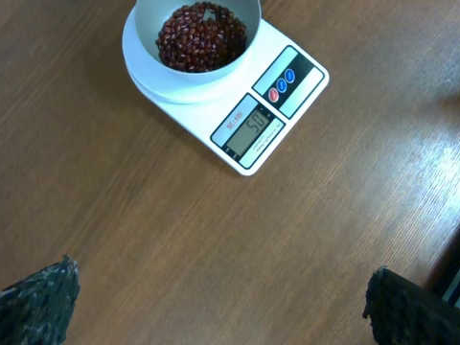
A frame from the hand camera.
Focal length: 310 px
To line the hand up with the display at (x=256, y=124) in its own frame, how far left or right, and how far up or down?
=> 1.2 in to the right, then 1.2 in down
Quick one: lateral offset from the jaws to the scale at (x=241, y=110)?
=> 0.6 in to the right
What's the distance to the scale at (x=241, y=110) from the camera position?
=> 13.5 in
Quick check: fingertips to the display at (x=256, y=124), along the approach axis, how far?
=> 10.3 in
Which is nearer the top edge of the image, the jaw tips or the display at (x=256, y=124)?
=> the display at (x=256, y=124)
